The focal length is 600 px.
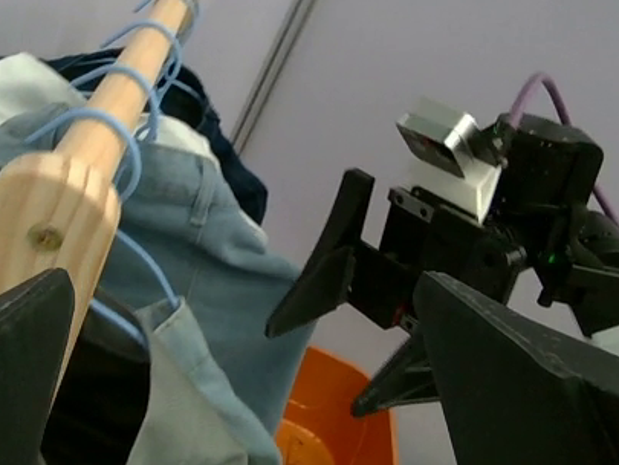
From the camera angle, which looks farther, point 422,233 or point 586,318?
point 586,318

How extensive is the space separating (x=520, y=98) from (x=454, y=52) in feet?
1.789

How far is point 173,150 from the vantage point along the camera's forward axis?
46.4 cm

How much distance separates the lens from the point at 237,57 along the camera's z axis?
103.1cm

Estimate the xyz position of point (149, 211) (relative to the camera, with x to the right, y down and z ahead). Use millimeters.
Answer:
(-133, -17, 483)

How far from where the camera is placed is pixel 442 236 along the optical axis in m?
0.367

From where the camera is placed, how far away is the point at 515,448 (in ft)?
0.327

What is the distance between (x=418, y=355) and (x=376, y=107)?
0.729 meters

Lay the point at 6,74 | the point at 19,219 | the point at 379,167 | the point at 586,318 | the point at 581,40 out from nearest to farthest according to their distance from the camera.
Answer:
the point at 19,219, the point at 586,318, the point at 6,74, the point at 581,40, the point at 379,167

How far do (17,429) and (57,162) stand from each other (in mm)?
114

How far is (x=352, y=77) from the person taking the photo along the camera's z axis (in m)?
1.028

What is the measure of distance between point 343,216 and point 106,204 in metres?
0.214

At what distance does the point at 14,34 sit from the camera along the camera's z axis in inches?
27.44

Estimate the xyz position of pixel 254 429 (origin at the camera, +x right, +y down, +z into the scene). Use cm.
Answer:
(-3.8, 13.2, 40.5)

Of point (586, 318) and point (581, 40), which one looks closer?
point (586, 318)

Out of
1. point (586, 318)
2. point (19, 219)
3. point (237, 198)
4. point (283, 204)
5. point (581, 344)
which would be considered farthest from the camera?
point (283, 204)

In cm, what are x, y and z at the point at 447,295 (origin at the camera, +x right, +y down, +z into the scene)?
(2.9, 1.4, 13.2)

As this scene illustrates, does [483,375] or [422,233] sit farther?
[422,233]

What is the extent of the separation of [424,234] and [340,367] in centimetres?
56.9

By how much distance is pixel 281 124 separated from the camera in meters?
1.118

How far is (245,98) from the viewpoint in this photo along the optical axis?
111.7cm

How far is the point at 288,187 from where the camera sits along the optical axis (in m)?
1.127

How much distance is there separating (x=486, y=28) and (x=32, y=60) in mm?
653
